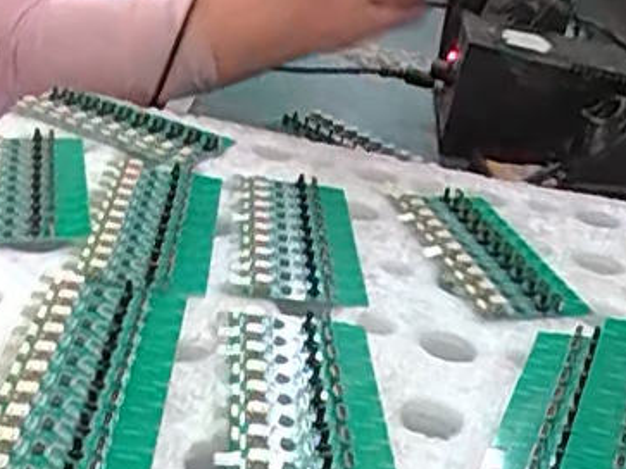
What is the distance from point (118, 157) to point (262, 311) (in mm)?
185

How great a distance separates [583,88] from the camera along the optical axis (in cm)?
74.8

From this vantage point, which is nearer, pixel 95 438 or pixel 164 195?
pixel 95 438

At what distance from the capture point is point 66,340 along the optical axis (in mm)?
401

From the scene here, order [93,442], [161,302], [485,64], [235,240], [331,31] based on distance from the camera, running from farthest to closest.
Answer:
[485,64], [331,31], [235,240], [161,302], [93,442]

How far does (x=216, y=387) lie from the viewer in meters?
0.39

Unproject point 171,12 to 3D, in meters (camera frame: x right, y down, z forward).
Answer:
(-0.106, -0.166, 0.715)

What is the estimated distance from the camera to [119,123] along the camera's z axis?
63.1 centimetres

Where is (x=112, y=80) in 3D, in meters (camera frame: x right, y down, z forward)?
(-0.157, -0.121, 0.749)

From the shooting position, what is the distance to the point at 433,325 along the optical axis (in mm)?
466

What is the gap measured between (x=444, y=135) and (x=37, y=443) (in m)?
0.54

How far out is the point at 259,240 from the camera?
50.0 centimetres

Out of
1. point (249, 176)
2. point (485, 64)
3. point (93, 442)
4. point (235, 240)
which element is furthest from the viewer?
point (485, 64)

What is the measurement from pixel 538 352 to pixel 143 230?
0.21 metres

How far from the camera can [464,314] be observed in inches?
18.75

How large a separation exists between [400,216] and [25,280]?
0.22 metres

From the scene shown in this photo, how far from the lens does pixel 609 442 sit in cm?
43.9

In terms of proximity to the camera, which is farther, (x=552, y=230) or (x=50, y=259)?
(x=552, y=230)

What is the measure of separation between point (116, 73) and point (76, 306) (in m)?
0.36

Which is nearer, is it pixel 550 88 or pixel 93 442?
pixel 93 442

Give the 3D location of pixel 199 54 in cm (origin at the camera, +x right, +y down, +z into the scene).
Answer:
(-8.4, -13.2, 70.4)

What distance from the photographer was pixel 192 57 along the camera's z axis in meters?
0.71

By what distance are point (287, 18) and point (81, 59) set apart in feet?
0.57
